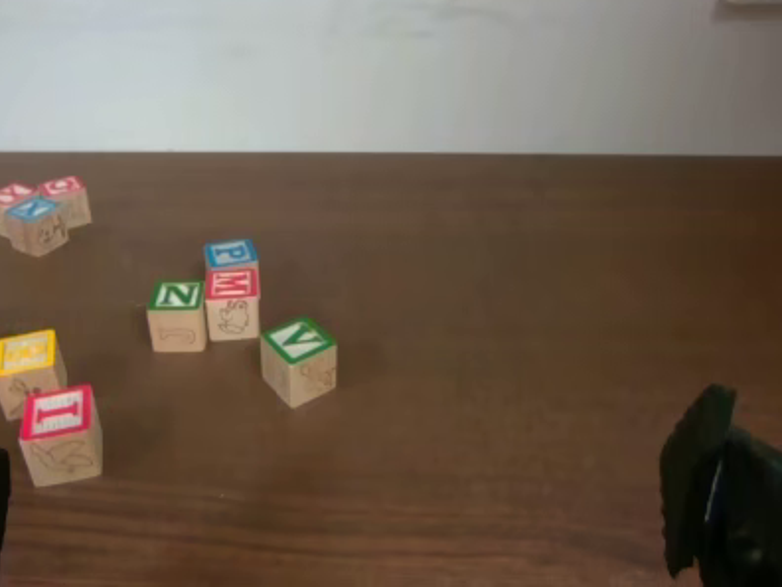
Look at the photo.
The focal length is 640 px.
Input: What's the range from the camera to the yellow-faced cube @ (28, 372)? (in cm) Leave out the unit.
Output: 31.9
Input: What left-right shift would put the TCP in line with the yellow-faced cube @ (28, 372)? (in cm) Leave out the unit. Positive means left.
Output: +13.8
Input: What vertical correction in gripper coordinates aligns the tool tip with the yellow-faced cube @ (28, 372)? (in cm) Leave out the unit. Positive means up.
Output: -12.6
